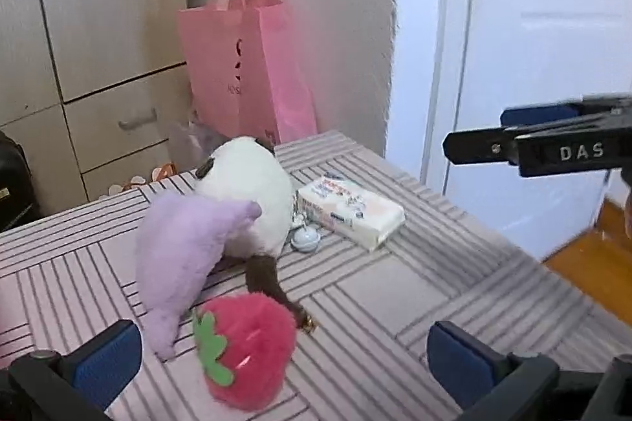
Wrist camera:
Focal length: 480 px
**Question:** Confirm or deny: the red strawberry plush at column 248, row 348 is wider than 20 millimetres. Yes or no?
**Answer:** yes

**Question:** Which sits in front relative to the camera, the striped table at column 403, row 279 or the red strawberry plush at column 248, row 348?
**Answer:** the red strawberry plush

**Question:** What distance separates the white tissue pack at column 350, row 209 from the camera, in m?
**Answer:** approximately 0.36 metres

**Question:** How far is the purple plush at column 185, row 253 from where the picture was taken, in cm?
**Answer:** approximately 28 centimetres

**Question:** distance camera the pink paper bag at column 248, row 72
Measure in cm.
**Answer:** approximately 81 centimetres

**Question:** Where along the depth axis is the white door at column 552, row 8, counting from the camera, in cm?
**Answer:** approximately 74 centimetres

